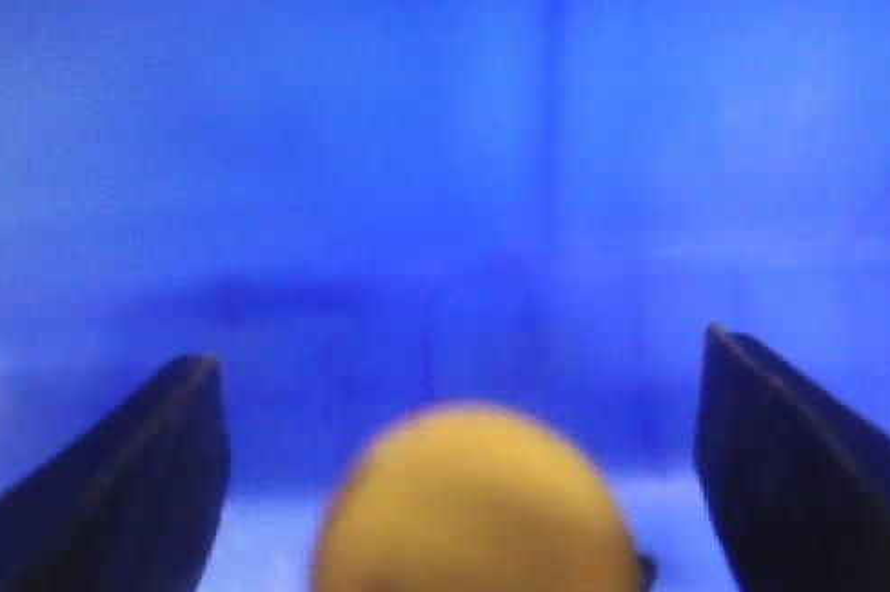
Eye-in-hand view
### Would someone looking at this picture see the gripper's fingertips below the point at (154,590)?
No.

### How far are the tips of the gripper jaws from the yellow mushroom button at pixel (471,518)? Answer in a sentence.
The straight-line distance between the gripper tips and the yellow mushroom button at pixel (471,518) is 1.5 cm.

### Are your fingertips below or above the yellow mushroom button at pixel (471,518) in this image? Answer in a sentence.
In the image, the fingertips are above the yellow mushroom button at pixel (471,518).

